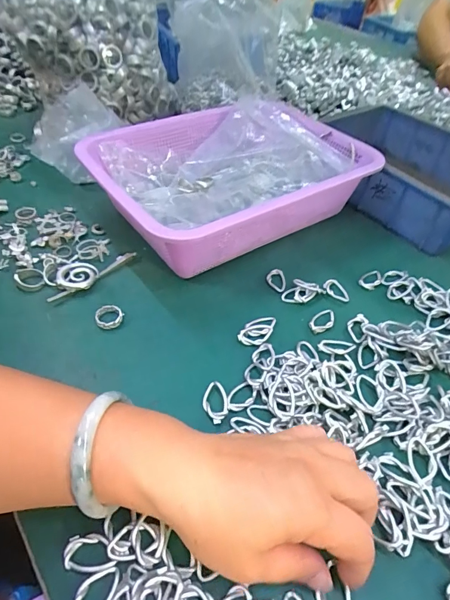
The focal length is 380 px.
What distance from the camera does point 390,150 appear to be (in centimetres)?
60.9

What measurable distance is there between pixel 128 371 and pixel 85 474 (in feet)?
0.429

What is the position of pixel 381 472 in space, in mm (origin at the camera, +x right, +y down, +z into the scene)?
(108, 119, 264)

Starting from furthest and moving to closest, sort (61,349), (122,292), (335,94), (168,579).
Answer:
1. (335,94)
2. (122,292)
3. (61,349)
4. (168,579)

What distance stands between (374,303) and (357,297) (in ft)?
0.058

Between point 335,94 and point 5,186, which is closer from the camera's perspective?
point 5,186

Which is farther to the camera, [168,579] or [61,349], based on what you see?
[61,349]

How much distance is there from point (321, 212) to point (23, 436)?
370mm

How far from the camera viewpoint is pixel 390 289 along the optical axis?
39.9 cm

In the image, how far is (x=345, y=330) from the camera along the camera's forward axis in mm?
363

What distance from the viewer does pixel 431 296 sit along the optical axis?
0.388 meters

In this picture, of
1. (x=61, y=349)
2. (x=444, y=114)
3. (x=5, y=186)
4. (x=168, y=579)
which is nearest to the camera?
(x=168, y=579)

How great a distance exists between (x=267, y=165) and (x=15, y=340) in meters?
0.335

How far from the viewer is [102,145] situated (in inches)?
17.08

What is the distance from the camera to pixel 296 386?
29.7 cm

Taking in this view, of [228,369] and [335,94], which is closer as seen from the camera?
[228,369]

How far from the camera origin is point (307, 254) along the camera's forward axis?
0.436 metres

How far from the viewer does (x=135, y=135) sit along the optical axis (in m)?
0.462

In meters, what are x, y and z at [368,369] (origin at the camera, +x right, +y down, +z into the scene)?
(0.124, 0.060, 0.332)

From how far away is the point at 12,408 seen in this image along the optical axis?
21.9 centimetres

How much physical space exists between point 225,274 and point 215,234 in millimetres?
86

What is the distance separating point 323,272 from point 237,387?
176 mm

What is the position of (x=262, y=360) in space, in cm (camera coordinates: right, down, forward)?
(3.2, 5.1, 32.7)
